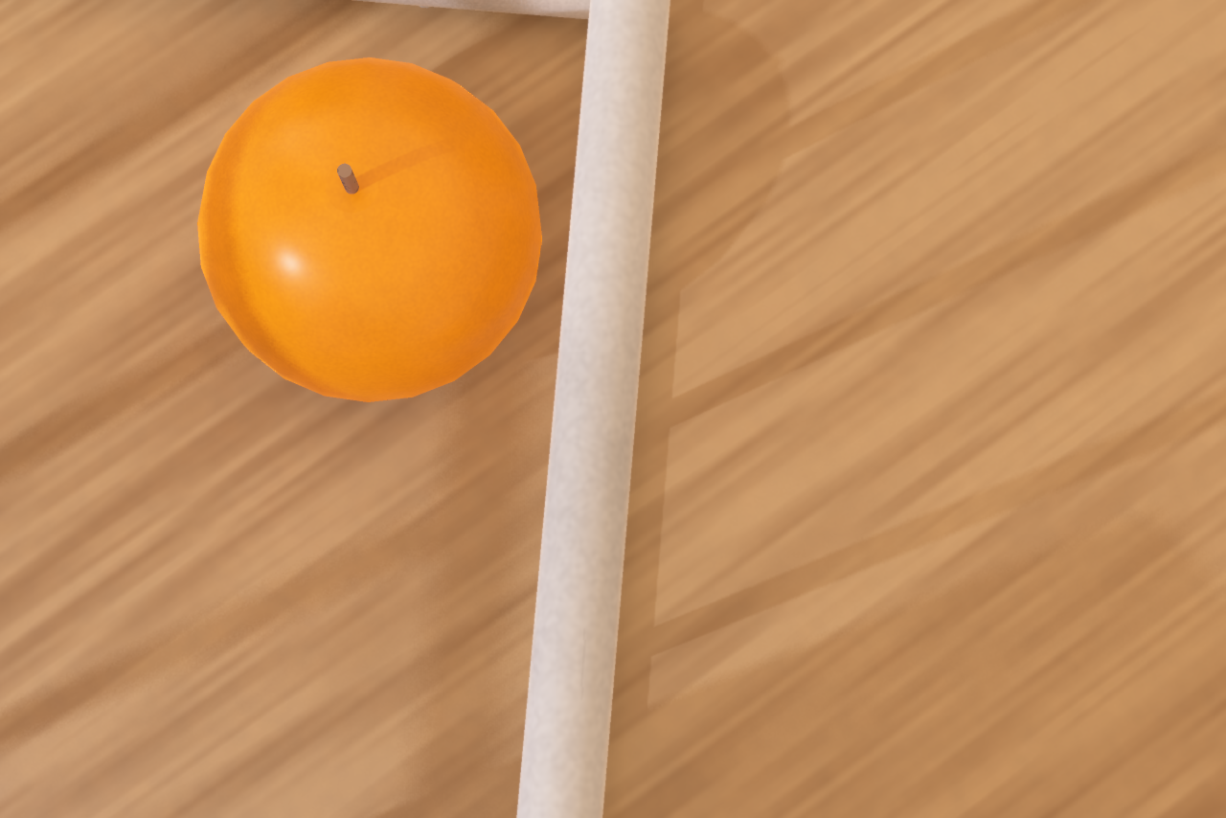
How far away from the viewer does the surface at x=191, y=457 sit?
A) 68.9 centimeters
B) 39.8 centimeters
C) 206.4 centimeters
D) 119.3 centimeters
B
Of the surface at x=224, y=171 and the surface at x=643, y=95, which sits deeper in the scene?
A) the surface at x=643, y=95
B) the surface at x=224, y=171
B
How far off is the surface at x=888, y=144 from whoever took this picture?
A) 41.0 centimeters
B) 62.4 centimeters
A
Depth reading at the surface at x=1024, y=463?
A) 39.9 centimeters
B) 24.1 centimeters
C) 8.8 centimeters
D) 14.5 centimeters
A
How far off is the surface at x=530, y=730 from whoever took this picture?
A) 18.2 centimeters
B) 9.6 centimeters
A
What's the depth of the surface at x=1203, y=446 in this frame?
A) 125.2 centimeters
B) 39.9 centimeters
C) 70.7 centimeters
B
